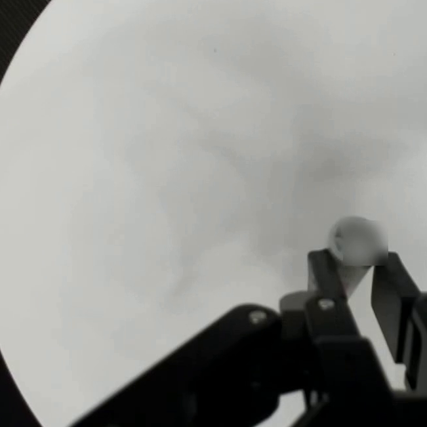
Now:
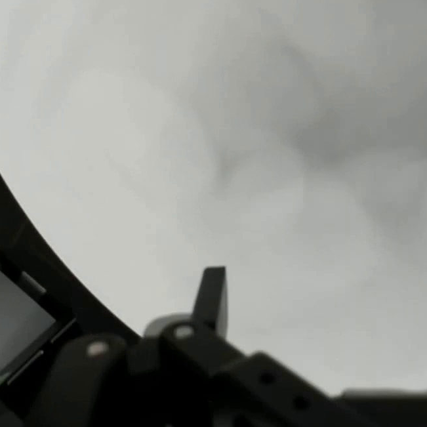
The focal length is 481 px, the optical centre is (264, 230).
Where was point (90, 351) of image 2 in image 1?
on the gripper
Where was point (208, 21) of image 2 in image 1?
[194, 239]
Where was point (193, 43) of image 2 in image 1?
[181, 250]
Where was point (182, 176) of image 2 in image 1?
[152, 337]
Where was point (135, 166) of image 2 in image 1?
[115, 325]
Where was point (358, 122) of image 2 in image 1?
hidden
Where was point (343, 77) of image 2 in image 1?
[281, 287]
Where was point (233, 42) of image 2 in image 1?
[209, 255]
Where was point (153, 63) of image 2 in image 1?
[148, 257]
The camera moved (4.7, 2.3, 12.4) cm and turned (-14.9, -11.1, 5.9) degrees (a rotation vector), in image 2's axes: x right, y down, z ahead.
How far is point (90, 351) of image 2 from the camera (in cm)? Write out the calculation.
Match in image 1: it moves with the camera, so can't triangulate
Depth ≈ 10.5 cm
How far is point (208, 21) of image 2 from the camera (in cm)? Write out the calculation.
Match in image 1: (194, 239)
Lens distortion: small
With the camera's turn undone = (194, 239) rotated by (14.9, 11.1, -5.9) degrees = (282, 114)
Disparity in y = 114 - 21 = 93 px
Pixels from centre = 114 - 230 = -116 px
Depth = (focal length × move down - pixels from centre × move ahead) / disparity = (481 × 2.3 - (-116) × 12.4) / 93 = (1106.3 - (-1438.4)) / 93 = 2544.7 / 93 = 27.4 cm
